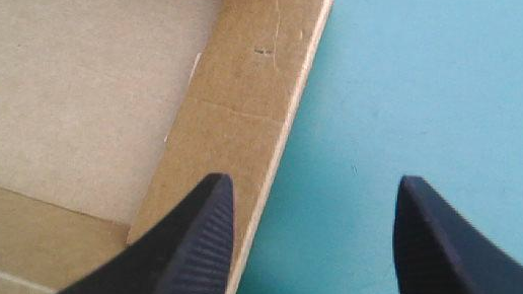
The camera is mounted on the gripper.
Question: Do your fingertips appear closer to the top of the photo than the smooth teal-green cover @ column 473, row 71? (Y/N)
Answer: N.

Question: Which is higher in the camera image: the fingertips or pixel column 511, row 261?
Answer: The fingertips.

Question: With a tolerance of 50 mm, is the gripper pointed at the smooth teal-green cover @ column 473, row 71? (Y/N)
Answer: N.

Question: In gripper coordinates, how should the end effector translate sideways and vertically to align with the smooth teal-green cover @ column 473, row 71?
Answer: 106 mm right / 39 mm down.

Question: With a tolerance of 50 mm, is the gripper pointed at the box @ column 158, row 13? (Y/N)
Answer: N.

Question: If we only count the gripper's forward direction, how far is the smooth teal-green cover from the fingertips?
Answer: 208 mm.

